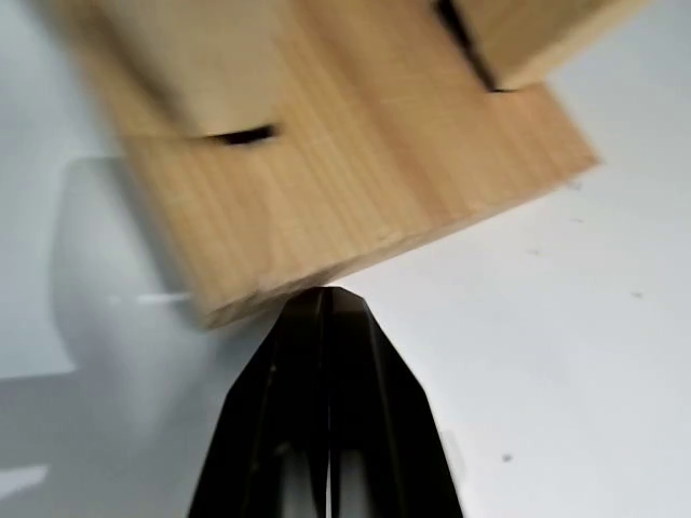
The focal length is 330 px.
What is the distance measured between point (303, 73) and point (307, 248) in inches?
2.16

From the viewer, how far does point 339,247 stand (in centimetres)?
8.5

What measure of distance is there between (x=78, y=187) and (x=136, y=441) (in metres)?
0.068

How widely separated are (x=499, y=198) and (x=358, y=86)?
0.195 ft

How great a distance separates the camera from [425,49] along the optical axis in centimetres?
11.9

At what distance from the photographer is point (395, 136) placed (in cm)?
10.3

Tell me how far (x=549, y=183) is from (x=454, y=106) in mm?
47

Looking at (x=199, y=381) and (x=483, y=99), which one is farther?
(x=483, y=99)

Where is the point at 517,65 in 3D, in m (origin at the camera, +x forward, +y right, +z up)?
(0.114, 0.063, 0.074)

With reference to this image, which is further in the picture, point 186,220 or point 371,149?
point 371,149

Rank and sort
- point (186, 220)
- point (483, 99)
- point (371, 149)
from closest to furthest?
1. point (186, 220)
2. point (371, 149)
3. point (483, 99)

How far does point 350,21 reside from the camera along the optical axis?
0.109 m

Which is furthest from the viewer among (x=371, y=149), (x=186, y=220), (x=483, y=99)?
(x=483, y=99)

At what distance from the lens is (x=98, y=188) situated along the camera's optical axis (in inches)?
3.49

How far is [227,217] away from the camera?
7.7 centimetres

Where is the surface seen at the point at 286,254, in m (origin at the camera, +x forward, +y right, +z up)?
(0.080, -0.012, 0.006)

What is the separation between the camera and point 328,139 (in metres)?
0.093

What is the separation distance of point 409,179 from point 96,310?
0.304ft

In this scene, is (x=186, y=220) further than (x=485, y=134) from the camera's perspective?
No

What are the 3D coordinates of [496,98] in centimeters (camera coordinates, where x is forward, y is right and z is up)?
(12.5, 6.1, 6.8)

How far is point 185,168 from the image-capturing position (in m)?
0.076

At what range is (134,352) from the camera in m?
0.083
